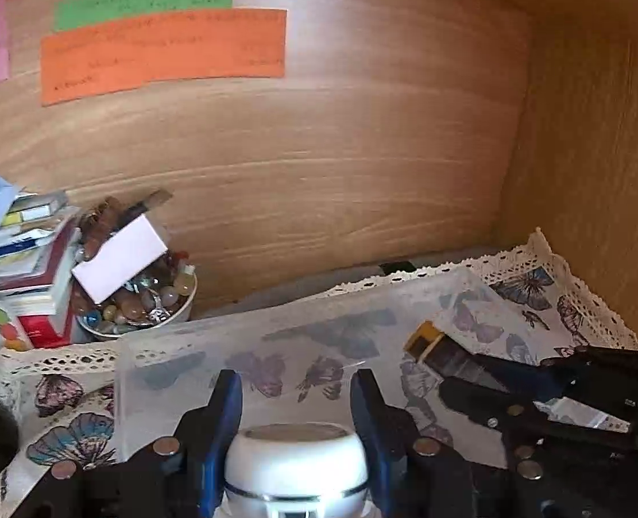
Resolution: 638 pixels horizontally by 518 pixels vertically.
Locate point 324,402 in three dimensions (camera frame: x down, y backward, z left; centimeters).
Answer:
(10.0, -23.4, -0.4)

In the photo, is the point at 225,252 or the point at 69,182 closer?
the point at 69,182

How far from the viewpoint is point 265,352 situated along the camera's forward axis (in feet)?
0.880

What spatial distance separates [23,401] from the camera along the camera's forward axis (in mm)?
182

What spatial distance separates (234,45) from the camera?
0.244m

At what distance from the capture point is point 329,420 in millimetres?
221

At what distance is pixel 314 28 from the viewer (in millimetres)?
259

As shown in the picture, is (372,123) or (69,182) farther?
(372,123)

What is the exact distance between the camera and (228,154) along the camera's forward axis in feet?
0.962

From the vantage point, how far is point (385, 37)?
28.2 centimetres

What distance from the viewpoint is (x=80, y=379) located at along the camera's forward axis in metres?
0.201

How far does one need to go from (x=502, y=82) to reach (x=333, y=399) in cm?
39.6

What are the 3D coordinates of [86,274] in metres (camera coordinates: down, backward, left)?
(0.008, -0.215, 0.167)

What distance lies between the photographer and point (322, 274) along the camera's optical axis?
0.373 metres

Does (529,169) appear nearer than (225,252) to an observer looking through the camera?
No

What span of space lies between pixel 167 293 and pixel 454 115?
0.343 m

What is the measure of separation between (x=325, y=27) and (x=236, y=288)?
0.884 ft

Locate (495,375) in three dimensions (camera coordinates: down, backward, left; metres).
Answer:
(0.059, -0.161, -0.093)

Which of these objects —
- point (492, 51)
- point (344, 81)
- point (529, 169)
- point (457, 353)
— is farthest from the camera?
point (529, 169)

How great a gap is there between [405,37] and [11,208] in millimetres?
378

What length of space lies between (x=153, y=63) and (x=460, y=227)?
0.404 meters

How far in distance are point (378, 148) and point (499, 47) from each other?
20.9cm

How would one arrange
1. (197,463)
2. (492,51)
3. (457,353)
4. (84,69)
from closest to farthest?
1. (197,463)
2. (457,353)
3. (84,69)
4. (492,51)
